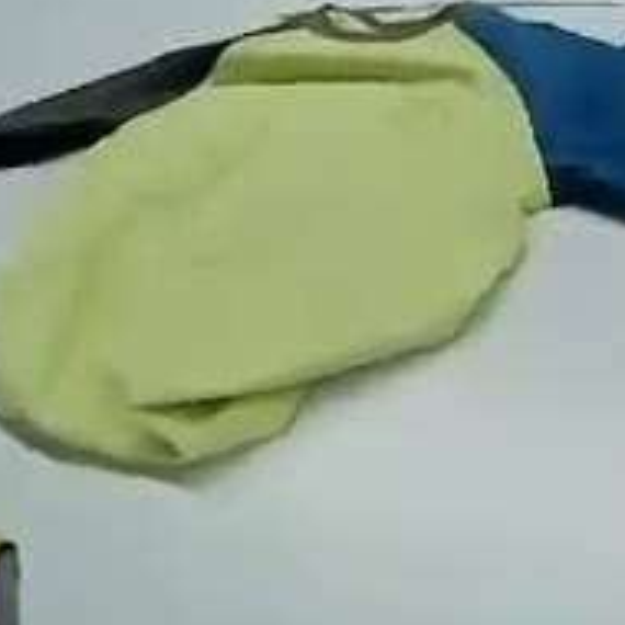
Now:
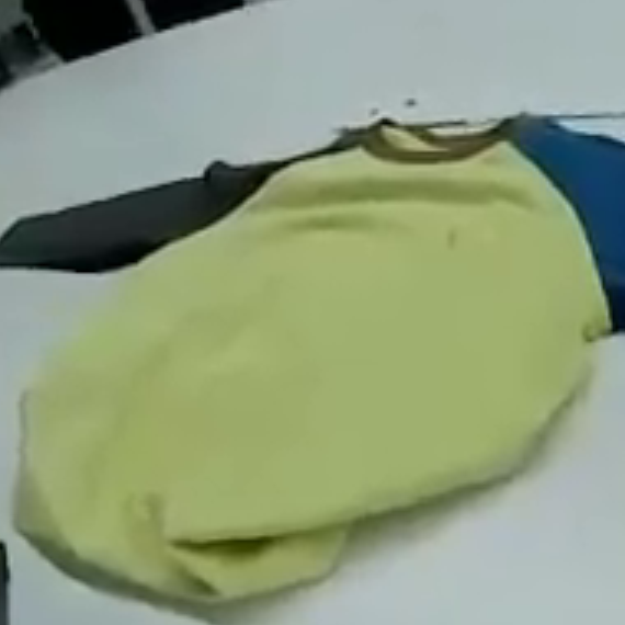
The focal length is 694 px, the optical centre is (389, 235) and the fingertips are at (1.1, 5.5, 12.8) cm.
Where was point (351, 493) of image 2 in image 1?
[305, 356]
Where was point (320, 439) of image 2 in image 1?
[275, 304]
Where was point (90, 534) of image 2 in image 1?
[56, 410]
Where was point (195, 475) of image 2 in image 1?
[155, 346]
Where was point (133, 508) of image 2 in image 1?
[96, 380]
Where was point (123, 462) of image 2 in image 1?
[84, 338]
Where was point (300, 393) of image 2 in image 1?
[254, 262]
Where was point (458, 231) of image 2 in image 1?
[405, 110]
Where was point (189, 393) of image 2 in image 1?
[146, 269]
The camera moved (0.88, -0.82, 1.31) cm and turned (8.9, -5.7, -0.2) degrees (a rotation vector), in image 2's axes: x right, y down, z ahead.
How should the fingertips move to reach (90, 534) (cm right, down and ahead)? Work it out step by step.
Same point in image 1: (56, 410)
Lens distortion: too large to triangulate
Depth by eye ≈ 26.6 cm
Right of the camera ≈ -13.2 cm
Down from the camera ≈ 13.2 cm
Offset = (right, down, depth) − fingertips = (-13.2, 13.2, 26.6) − (1.1, 5.5, 12.8) = (-14.3, 7.7, 13.8) cm
Between the fingers? no
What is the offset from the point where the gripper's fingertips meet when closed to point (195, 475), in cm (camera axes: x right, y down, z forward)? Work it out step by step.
Same point in image 1: (155, 346)
Lens distortion: too large to triangulate
Depth by eye ≈ 27.2 cm
Right of the camera ≈ -8.2 cm
Down from the camera ≈ 10.1 cm
Offset = (right, down, depth) − fingertips = (-8.2, 10.1, 27.2) − (1.1, 5.5, 12.8) = (-9.3, 4.6, 14.4) cm
Between the fingers? no
